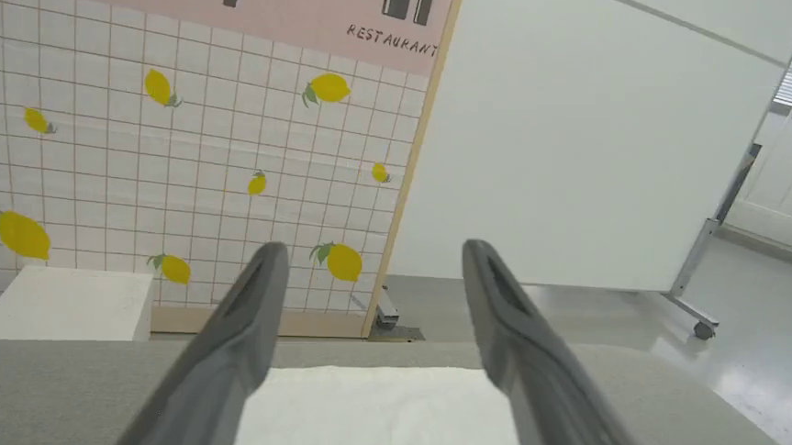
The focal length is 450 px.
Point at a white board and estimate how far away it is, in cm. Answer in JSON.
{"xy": [595, 117], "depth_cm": 118.5}
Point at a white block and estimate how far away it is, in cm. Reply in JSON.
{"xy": [61, 303], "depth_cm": 76.1}
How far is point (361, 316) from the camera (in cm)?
106.0
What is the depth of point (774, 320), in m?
1.711
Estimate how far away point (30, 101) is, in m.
0.714
